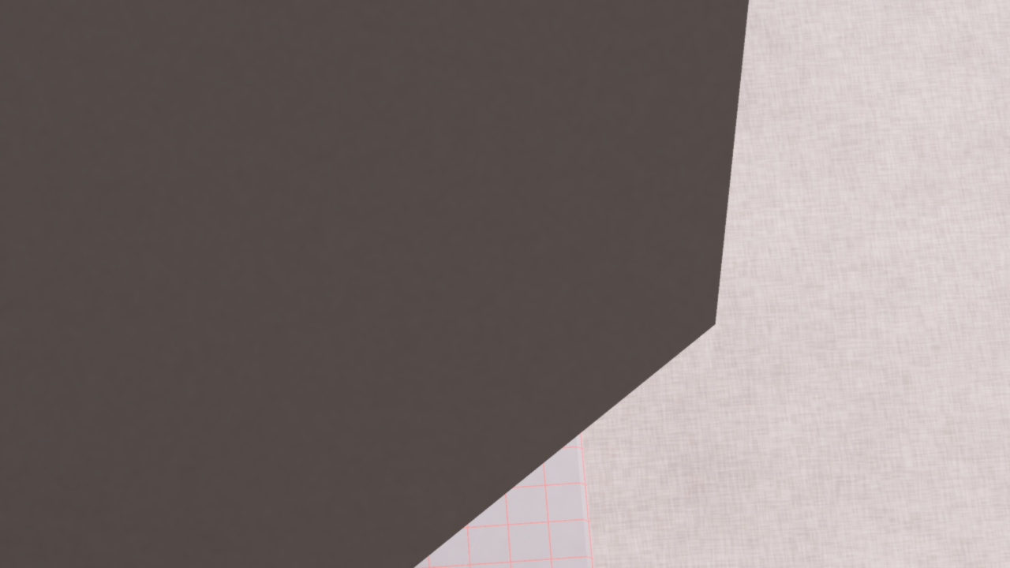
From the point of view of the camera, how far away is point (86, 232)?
0.409m

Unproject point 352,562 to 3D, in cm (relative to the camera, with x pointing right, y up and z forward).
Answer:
(-3.5, -6.4, 58.6)

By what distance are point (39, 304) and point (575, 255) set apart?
167 millimetres

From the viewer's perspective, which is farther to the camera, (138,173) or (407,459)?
(407,459)

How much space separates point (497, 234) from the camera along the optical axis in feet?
1.702

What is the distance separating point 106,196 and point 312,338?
0.094m

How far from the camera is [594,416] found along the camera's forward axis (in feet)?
2.071

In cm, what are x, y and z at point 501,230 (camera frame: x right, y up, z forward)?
(-0.1, 1.1, 51.9)

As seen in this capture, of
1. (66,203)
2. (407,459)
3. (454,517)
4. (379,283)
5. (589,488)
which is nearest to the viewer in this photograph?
(66,203)

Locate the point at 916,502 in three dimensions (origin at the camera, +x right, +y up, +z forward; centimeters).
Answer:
(24.6, -13.0, 152.7)

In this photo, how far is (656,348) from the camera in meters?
0.629

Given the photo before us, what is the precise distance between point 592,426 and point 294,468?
3.392 feet

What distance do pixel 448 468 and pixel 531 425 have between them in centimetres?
2.8

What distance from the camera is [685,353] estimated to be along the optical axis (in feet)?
5.183

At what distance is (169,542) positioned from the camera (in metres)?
0.510

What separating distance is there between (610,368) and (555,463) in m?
0.140

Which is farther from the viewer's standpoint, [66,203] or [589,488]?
[589,488]

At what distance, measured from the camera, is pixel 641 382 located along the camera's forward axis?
2.092 feet

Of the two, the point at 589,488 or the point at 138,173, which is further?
the point at 589,488

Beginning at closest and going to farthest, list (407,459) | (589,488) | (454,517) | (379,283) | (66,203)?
(66,203) → (379,283) → (407,459) → (454,517) → (589,488)

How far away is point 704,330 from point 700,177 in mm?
80

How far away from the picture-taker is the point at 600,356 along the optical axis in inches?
23.86

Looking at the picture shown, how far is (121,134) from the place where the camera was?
0.397 meters
